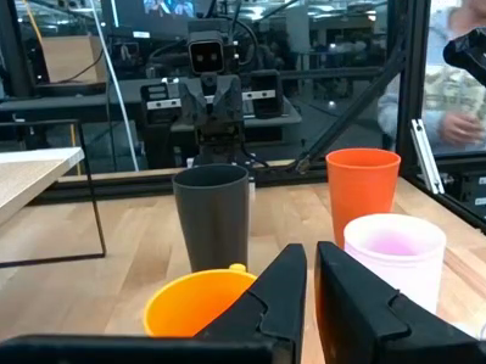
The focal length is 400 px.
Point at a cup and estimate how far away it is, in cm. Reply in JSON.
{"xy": [396, 242], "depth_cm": 38.8}
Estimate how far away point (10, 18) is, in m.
1.13
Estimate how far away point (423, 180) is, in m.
0.75
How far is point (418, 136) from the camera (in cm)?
74.8
